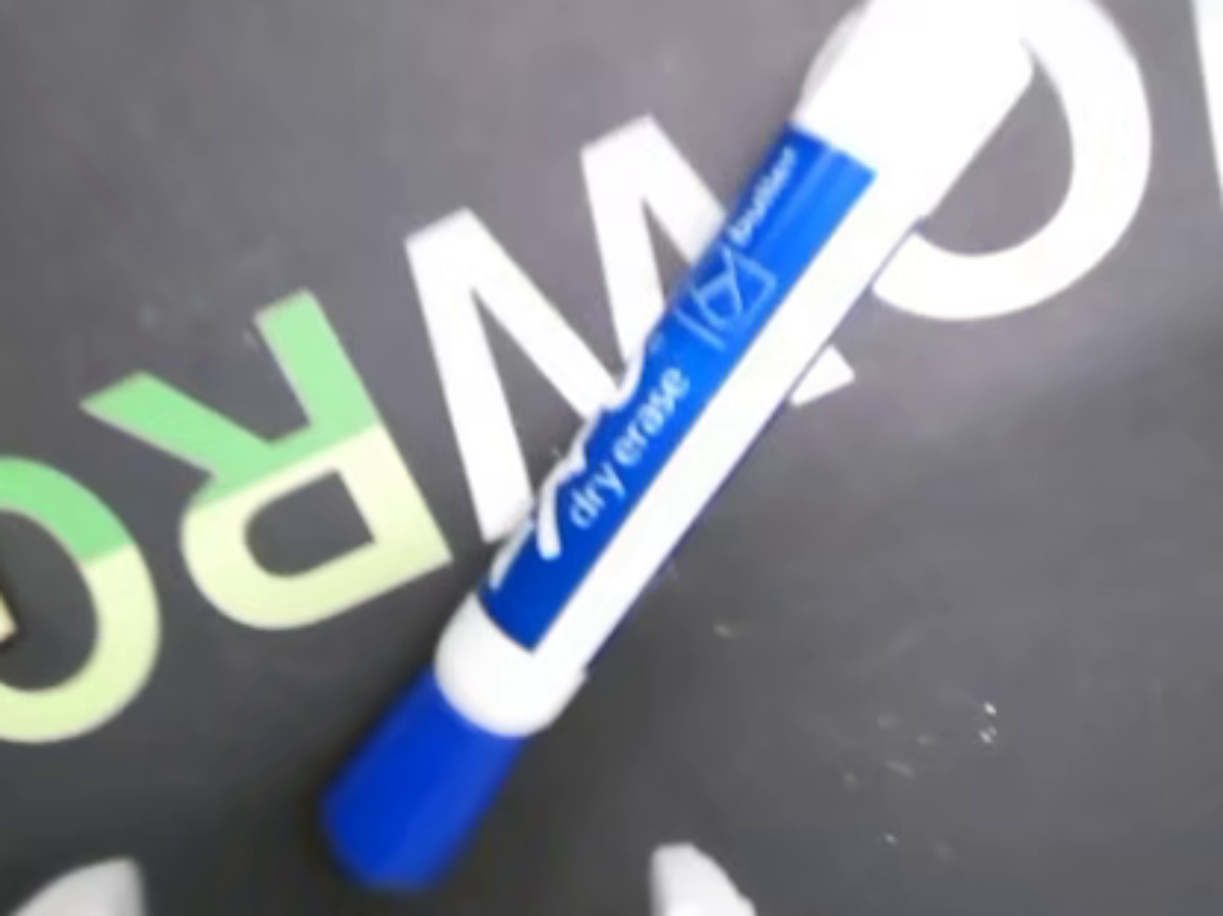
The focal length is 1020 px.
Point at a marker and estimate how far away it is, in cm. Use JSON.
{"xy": [912, 80], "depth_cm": 9.9}
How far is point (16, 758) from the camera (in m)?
0.140
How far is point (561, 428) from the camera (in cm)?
12.6
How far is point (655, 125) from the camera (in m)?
0.118
